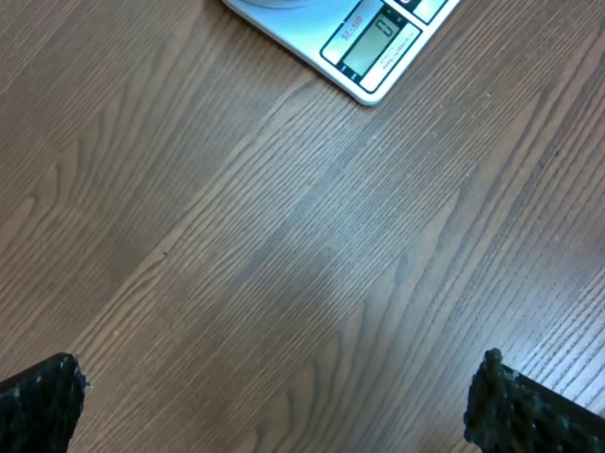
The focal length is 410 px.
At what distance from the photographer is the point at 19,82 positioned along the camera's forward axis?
1.206 ft

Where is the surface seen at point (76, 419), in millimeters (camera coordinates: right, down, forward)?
(-53, 45, 92)

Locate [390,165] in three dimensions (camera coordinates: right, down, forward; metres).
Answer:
(0.072, -0.050, 0.341)

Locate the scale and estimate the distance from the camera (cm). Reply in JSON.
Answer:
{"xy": [359, 45], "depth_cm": 33.4}

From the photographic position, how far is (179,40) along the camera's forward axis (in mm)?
362

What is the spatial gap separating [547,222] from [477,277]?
70 millimetres

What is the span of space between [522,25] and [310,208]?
0.23m

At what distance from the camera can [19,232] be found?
0.35 m

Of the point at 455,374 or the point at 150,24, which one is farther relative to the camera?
the point at 150,24

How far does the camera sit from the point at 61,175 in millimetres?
357

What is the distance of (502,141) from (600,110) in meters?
0.08

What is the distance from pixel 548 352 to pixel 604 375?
4.2 cm

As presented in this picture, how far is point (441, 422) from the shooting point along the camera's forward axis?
321 millimetres

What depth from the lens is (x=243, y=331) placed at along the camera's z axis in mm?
335

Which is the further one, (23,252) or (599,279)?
(23,252)

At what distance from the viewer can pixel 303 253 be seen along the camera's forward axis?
13.33 inches

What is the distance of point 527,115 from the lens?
33.9 centimetres
